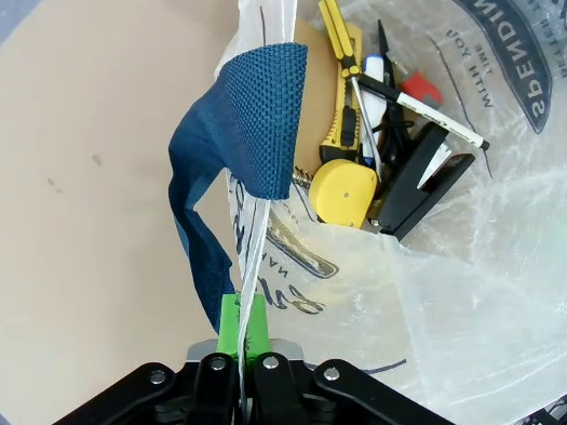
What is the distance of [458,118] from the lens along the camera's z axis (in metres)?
0.335

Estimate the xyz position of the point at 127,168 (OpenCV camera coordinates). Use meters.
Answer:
(-0.153, -0.045, 0.364)

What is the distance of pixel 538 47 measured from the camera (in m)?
0.211

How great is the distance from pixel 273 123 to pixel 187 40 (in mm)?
298

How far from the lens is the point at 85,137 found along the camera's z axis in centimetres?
35.5

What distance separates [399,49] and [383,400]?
0.343 m

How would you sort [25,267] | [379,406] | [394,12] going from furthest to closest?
[25,267] > [394,12] > [379,406]

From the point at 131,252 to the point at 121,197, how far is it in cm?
5.7

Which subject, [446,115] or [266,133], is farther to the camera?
[446,115]

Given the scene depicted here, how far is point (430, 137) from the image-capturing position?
322 millimetres

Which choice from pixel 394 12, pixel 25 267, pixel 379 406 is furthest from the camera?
pixel 25 267

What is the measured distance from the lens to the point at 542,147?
241 mm

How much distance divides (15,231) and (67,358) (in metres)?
0.159

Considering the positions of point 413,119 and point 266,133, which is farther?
point 413,119

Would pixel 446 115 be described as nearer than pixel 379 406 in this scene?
No

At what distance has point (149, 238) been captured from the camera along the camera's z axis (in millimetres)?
376

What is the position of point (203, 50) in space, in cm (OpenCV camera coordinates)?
(-7.6, -15.8, 35.4)

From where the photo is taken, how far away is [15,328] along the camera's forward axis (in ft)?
1.234

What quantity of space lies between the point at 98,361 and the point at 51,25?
14.92 inches

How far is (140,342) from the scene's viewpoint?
15.40 inches

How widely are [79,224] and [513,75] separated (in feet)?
1.377

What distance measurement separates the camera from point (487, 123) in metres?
0.302

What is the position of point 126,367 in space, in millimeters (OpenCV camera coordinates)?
(-176, 174, 394)
